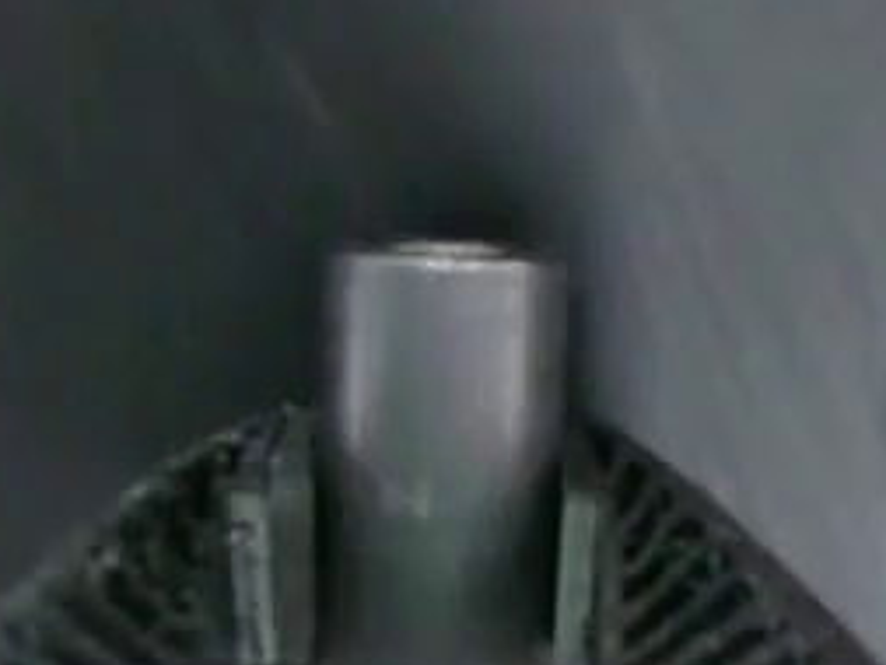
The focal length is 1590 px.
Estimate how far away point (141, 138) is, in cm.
14.6
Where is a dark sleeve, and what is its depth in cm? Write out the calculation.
Pixel: (439, 442)
Opposite edges: (322, 489), (553, 499)
Size in the image = √((553 − 322)² + (499 − 489)²) = 231 px
True size ≈ 1.8 cm
Distance = focal length × true size ÷ size in the image = 1590 × 1.8 ÷ 231 = 12.4 cm
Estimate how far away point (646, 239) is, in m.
0.14
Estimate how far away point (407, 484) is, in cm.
12.3
